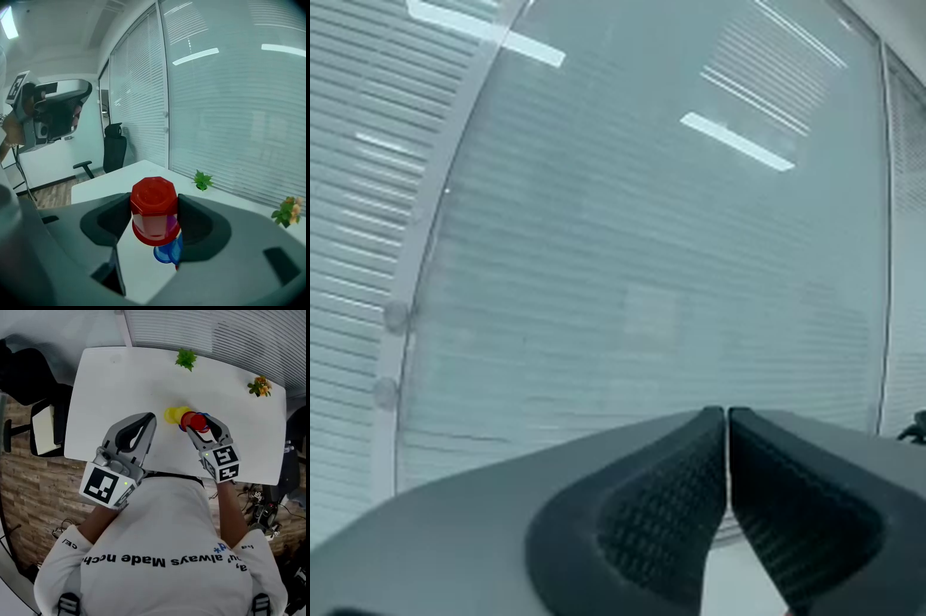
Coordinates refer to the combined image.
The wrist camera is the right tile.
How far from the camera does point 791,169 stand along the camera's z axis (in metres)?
0.667

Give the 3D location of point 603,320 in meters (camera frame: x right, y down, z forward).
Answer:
(-0.022, 0.018, 0.553)

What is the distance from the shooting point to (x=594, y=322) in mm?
548

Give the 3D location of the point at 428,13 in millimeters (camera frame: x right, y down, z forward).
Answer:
(-319, -416, 417)

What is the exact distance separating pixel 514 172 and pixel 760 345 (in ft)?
1.728

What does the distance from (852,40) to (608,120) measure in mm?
943

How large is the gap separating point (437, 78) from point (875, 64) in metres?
1.279

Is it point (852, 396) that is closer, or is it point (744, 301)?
point (744, 301)

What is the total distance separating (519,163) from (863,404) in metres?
0.938

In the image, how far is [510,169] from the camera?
0.490 m

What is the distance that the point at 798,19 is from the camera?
67.0 cm

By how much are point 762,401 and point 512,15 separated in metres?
0.820

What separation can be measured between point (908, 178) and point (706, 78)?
0.824 meters

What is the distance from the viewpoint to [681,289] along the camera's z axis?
0.593 m

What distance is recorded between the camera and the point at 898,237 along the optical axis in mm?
813

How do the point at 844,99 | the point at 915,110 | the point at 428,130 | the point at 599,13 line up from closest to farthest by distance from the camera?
the point at 428,130 → the point at 599,13 → the point at 844,99 → the point at 915,110

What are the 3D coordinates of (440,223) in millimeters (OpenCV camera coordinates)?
(-240, -103, 463)

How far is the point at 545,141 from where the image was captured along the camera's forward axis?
503 mm

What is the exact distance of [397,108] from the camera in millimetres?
426

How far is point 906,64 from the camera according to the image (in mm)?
859

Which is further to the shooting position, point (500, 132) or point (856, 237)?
point (856, 237)

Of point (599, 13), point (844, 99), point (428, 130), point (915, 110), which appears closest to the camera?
point (428, 130)

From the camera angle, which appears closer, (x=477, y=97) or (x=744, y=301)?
(x=477, y=97)
